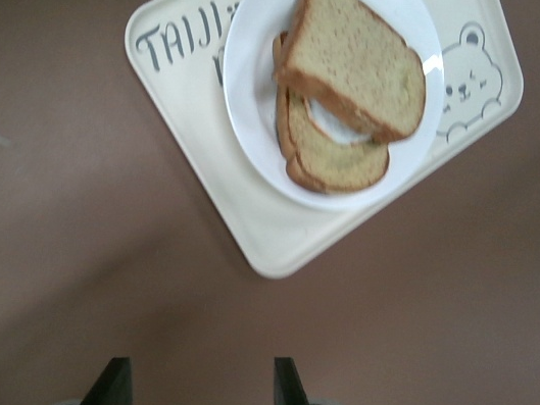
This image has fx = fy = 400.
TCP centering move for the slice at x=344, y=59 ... Right 104 millimetres, up 182 millimetres.
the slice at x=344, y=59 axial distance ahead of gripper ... 166 millimetres.
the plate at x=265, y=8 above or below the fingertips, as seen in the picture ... Above.
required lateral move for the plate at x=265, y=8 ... Right.
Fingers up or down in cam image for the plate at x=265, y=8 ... Up.
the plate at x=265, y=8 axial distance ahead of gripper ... 212 millimetres.
